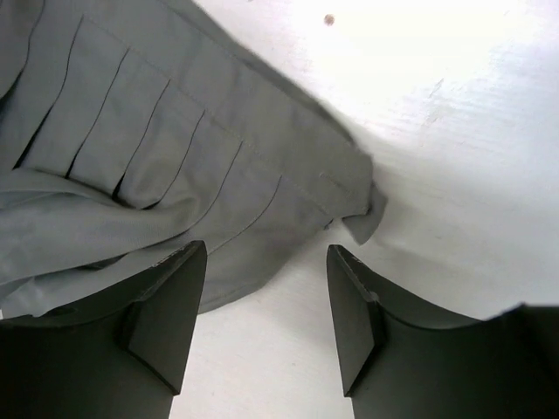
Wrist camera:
Need to know how much deeper point <211, 312> is than point <143, 33>. A rough figure will do.
roughly 4cm

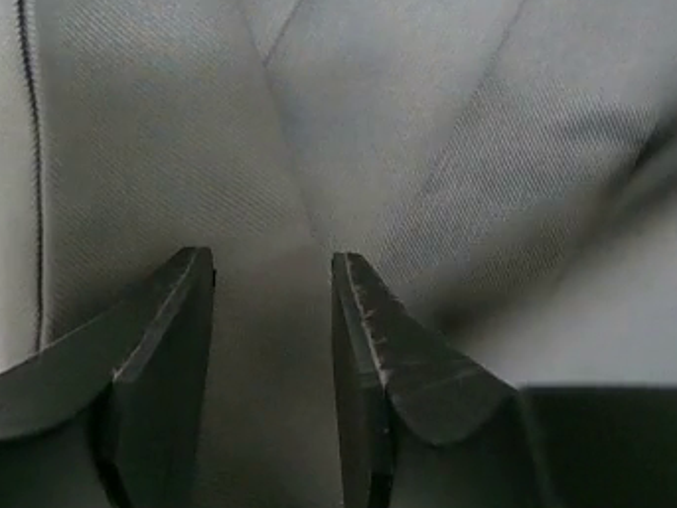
Need to know how much deeper point <449, 50> is than point <162, 72>. A rough figure will do.
roughly 4cm

